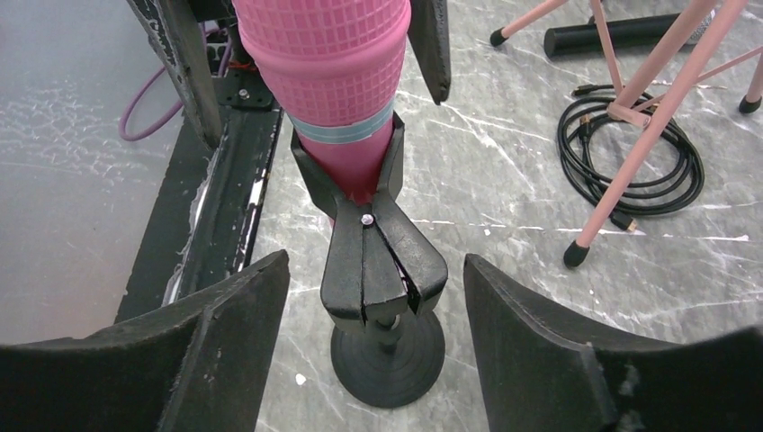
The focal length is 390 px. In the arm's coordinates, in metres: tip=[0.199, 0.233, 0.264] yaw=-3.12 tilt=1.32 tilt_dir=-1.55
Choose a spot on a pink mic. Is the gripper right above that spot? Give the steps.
Pink mic: at (324, 45)
Spot straight below the gripper: (373, 263)
Gap right in the image: about -0.008 m
Gap up in the image: about 0.025 m
Image right, in the arm's axes = (cos(yaw), sin(yaw)) = (cos(-3.12), sin(-3.12)) = (-1.000, -0.022)
Image up, in the arm's axes = (-sin(yaw), cos(yaw)) = (0.022, -1.000)
Move = gap right * image right + gap up * image up = -0.008 * (-1.000, -0.022) + 0.025 * (0.022, -1.000) = (0.009, -0.025) m
Target = tip + move = (0.199, 0.233) + (0.009, -0.025) = (0.208, 0.208) m
Distance to move = sqrt(0.009^2 + (-0.025)^2) = 0.027 m
Lined up (within 0.02 m)? 0.027 >= 0.02, so no
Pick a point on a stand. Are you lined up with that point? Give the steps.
Stand: at (621, 110)
Spot straight below the gripper: (373, 263)
Gap right in the image: about 0.245 m
Gap up in the image: about 0.221 m
Image right, in the arm's axes = (cos(yaw), sin(yaw)) = (cos(-3.12), sin(-3.12)) = (-1.000, -0.022)
Image up, in the arm's axes = (-sin(yaw), cos(yaw)) = (0.022, -1.000)
Move = gap right * image right + gap up * image up = 0.245 * (-1.000, -0.022) + 0.221 * (0.022, -1.000) = (-0.240, -0.226) m
Target = tip + move = (0.199, 0.233) + (-0.240, -0.226) = (-0.041, 0.007) m
Distance to move = sqrt((-0.240)^2 + (-0.226)^2) = 0.330 m
Lined up (within 0.02 m)? 0.330 >= 0.02, so no
